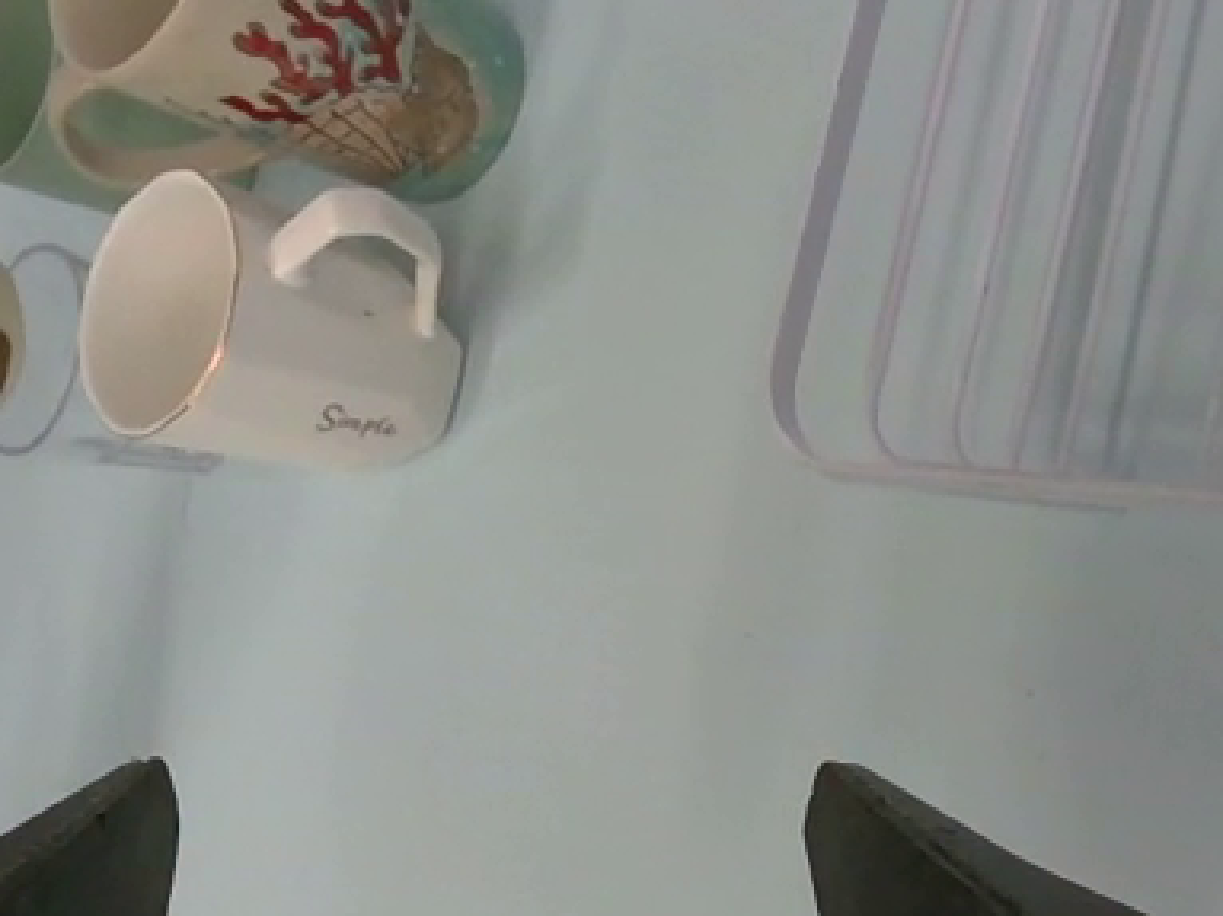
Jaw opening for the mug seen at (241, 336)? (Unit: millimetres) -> 76 mm
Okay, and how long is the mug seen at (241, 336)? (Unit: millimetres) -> 123 mm
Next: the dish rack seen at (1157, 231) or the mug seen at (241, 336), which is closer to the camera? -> The dish rack
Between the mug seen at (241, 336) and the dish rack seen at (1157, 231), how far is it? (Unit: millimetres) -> 242 mm
